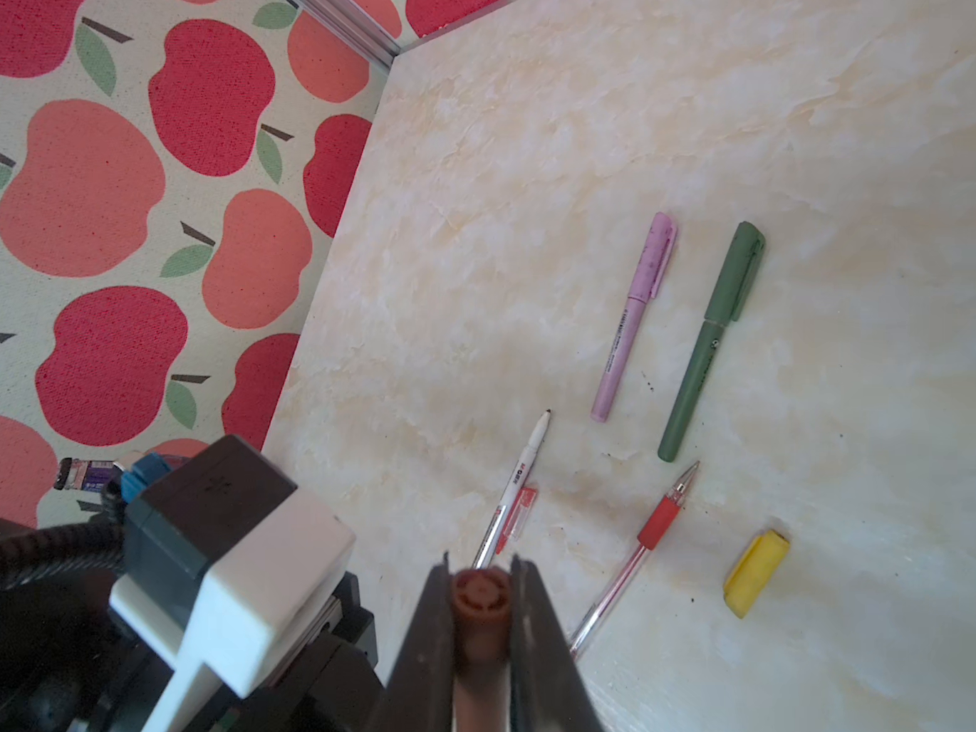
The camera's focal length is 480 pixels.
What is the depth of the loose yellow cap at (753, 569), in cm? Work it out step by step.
Actual size ≈ 4.4 cm
Opposite edges: (729, 606), (780, 529)
Size in the image = √((780 - 729)² + (606 - 529)²) = 92 px
Depth = focal length · actual size / size in the image = 480 · 4.4 / 92 = 23.0 cm
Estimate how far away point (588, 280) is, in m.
0.361
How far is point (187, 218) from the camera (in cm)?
61.7
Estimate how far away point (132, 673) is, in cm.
16.5
